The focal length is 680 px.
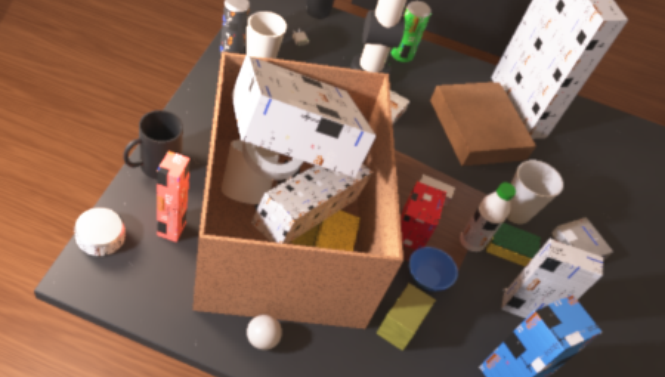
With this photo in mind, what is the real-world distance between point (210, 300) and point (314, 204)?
9.22 inches

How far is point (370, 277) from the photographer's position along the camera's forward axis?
40.95 inches

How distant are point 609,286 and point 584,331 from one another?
0.370 m

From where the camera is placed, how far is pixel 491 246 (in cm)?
131.9

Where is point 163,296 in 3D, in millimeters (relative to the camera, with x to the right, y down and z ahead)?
(-289, 183, 1125)

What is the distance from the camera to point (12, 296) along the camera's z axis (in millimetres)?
1821

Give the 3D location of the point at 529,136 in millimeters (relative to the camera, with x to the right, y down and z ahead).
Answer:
(411, -105, 1497)

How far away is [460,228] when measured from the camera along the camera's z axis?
4.458 feet

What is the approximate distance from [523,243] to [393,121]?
37.6 centimetres

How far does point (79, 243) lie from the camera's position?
113.6 centimetres

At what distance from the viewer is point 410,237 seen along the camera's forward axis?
4.200 feet

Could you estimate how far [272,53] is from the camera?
1.471m

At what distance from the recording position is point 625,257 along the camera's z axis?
1.400 metres

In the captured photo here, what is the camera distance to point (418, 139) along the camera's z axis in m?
1.491

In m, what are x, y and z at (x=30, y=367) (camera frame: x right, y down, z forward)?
(-0.808, 0.476, 1.706)
